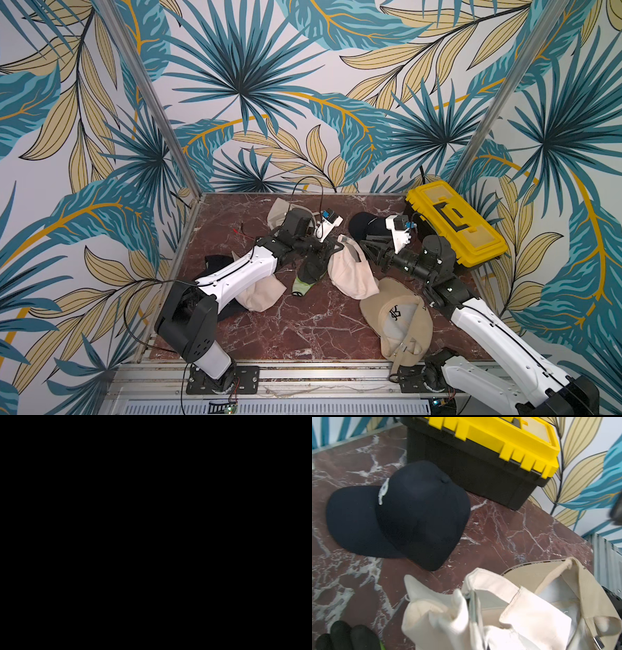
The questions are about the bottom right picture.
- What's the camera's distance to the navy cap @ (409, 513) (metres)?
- Approximately 0.274 metres.
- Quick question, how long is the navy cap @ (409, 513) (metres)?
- Somewhere around 0.246 metres.
